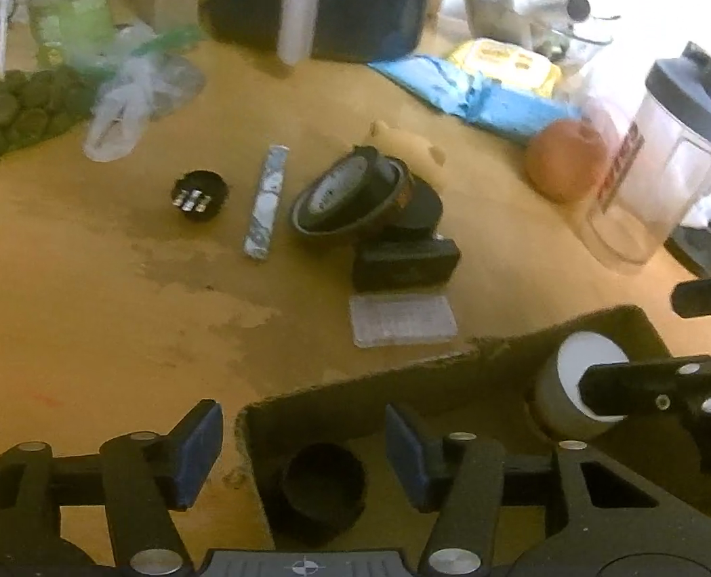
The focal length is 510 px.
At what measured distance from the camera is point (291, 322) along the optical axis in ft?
1.010

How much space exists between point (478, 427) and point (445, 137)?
0.982ft

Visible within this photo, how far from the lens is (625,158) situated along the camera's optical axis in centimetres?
34.5

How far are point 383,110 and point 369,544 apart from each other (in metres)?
0.399

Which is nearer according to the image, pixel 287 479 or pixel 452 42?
pixel 287 479

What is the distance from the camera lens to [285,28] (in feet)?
1.423

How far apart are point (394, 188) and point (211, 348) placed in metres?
0.151

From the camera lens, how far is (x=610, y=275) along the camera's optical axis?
0.392 metres

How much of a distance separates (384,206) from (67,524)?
25.7 cm

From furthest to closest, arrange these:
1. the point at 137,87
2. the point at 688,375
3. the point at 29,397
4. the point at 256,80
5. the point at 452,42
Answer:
the point at 452,42, the point at 256,80, the point at 137,87, the point at 29,397, the point at 688,375

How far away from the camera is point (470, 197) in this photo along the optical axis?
1.366 ft

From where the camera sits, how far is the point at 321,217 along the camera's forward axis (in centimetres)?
31.7

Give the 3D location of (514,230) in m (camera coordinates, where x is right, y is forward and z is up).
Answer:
(0.132, 0.402, 0.048)

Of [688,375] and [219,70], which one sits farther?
[219,70]

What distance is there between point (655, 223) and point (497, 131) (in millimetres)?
197

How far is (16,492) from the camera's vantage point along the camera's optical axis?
73mm

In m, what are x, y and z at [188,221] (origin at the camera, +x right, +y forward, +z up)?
(-0.118, 0.344, 0.049)

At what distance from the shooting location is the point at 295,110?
0.457 metres

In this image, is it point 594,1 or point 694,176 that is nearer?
point 694,176

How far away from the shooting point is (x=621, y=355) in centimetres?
25.0

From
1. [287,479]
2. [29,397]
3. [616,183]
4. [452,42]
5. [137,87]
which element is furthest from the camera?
[452,42]

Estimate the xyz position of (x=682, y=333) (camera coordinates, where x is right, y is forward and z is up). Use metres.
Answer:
(0.285, 0.368, -0.037)

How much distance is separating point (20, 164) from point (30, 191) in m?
0.045
